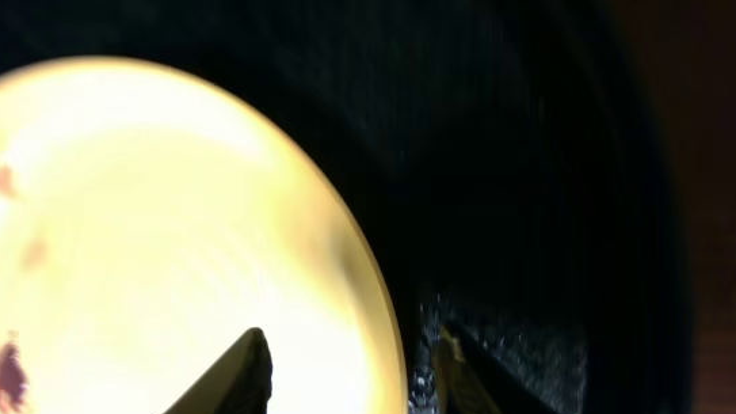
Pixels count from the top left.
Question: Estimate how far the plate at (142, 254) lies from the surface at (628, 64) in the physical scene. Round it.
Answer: roughly 15 cm

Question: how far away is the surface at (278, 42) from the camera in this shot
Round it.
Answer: roughly 13 cm

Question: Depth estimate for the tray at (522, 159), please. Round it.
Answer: roughly 13 cm

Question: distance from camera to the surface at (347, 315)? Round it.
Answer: roughly 12 cm

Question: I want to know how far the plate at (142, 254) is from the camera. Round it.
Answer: roughly 13 cm

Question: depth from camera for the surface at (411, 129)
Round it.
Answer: roughly 13 cm

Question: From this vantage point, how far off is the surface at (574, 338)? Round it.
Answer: roughly 13 cm

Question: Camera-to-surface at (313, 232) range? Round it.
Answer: roughly 12 cm

